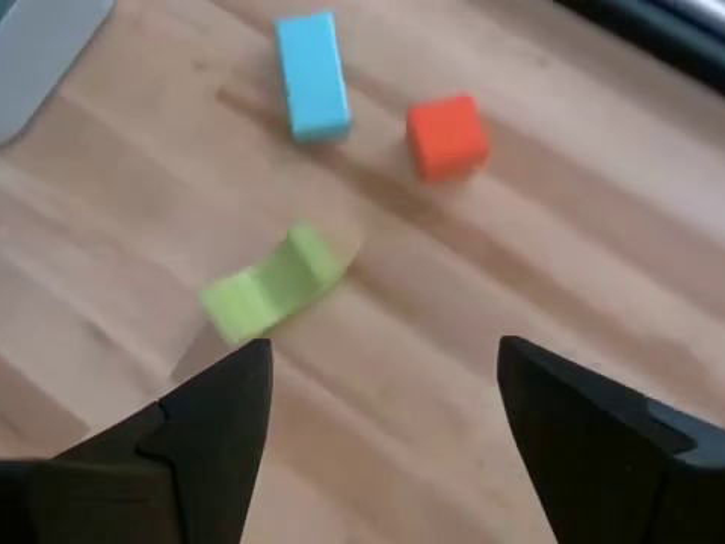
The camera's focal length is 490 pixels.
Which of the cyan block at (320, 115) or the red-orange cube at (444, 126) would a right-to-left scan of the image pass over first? the red-orange cube
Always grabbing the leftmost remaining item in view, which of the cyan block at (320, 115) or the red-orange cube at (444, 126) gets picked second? the red-orange cube
